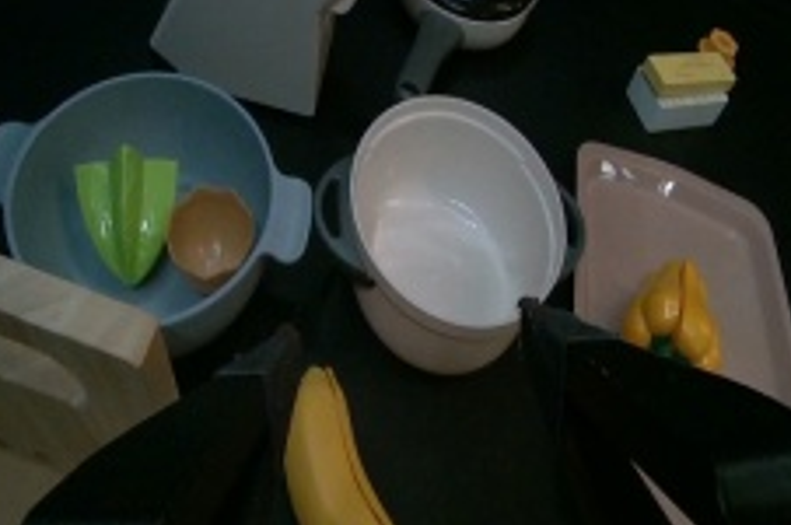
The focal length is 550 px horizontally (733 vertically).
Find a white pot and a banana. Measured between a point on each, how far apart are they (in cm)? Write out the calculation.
White pot: pixel (449, 218), depth ≈ 33.1 cm
Banana: pixel (334, 505), depth ≈ 21.8 cm
Gap across the image ≈ 10.7 cm
Depth gap = 33.1 − 21.8 = 11.3 cm
Total distance = √(gap across the image² + depth gap²) = √(10.7² + 11.3²) = 15.6 cm
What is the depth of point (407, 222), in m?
0.325
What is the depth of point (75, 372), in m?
0.147
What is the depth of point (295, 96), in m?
0.351
